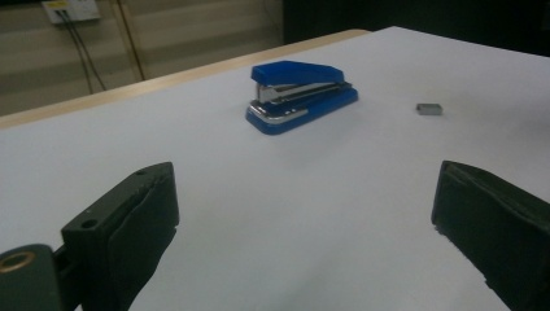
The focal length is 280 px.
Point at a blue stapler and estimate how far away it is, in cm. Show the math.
Position in the image: (304, 90)
Edge pixels: (294, 62), (305, 122)
Apparent size = sqrt((305 - 294)**2 + (122 - 62)**2) = 61 px
True size ~ 6.2 cm
Depth = focal length * true size / apparent size = 280 * 6.2 / 61 = 28.5 cm
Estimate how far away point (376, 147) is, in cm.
26.4
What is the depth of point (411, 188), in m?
0.220
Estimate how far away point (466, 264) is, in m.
0.169
